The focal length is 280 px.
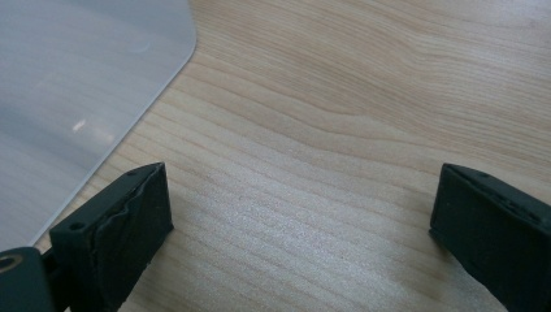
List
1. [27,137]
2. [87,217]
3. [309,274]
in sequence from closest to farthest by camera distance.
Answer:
[87,217] → [309,274] → [27,137]

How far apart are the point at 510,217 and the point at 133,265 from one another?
8.9cm

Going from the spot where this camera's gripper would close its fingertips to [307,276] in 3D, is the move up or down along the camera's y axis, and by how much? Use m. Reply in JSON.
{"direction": "down", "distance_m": 0.030}

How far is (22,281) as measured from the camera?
0.050m

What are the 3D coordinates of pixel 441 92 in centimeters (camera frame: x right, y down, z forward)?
(7.4, -2.8, 12.4)

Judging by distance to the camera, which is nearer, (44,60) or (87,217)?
(87,217)

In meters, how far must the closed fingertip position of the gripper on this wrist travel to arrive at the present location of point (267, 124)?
0.025

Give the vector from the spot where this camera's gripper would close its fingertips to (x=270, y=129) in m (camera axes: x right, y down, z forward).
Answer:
(-0.010, -0.019, 0.003)

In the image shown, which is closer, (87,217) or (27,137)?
(87,217)

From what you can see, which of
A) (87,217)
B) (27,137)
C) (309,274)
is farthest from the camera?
(27,137)

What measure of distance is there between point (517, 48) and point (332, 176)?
0.384ft

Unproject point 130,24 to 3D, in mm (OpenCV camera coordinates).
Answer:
(-73, -67, 142)

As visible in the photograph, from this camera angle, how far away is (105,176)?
105mm

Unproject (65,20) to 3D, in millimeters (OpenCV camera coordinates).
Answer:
(-107, -70, 143)

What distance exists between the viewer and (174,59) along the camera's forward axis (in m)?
0.131

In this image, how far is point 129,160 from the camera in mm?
108

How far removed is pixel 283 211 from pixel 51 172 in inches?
3.48

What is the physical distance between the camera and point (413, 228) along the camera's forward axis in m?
0.098

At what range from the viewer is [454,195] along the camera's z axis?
78mm

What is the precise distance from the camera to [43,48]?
0.133m

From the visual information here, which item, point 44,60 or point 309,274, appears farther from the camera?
point 44,60

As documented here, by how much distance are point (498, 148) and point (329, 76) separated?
0.244 ft

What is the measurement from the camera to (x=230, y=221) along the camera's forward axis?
9.8 centimetres

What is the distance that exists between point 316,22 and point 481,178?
0.107 metres

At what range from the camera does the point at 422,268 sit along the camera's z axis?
92 millimetres

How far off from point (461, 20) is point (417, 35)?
0.092ft

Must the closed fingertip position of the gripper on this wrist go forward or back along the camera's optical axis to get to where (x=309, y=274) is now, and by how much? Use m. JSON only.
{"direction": "back", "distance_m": 0.021}
